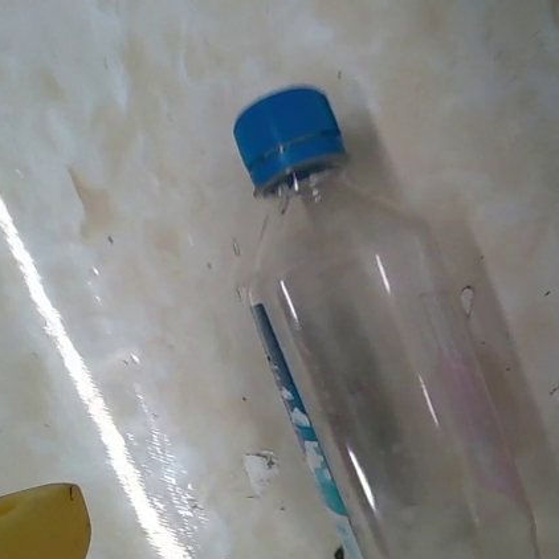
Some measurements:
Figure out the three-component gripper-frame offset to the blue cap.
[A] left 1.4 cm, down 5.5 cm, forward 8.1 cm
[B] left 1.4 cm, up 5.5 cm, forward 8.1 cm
[B]
